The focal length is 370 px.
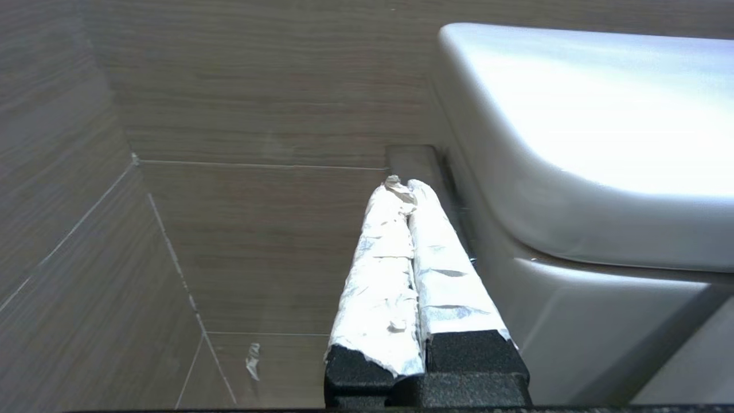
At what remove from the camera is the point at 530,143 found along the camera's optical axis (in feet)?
0.370

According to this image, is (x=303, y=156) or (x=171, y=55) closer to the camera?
(x=171, y=55)

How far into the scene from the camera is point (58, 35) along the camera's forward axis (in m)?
0.286

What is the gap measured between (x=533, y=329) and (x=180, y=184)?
40.2cm

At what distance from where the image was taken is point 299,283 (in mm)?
531

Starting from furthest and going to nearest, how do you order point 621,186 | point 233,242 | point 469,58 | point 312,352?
point 312,352, point 233,242, point 469,58, point 621,186

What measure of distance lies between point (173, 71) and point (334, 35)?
152 mm

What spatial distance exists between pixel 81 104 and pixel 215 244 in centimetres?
21.6

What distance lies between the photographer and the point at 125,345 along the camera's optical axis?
0.392m

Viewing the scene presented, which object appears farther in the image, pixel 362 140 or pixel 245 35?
pixel 362 140

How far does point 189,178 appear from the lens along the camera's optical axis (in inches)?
16.22

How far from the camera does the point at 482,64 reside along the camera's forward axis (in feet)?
0.533

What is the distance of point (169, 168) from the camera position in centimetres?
40.3

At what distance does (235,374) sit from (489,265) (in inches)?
26.82

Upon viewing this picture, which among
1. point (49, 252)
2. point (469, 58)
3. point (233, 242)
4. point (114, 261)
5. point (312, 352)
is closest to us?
point (469, 58)

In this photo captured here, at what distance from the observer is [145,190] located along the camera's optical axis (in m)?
0.419

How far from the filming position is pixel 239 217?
451mm

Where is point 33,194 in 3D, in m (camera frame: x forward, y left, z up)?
(0.269, 0.247, 0.013)

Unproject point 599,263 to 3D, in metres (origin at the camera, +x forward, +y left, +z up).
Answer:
(0.111, -0.069, -0.015)

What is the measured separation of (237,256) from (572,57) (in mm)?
436

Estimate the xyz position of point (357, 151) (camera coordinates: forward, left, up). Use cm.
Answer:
(39.9, 1.2, 6.6)

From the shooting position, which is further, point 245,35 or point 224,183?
point 224,183

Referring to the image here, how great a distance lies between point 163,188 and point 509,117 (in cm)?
40.8
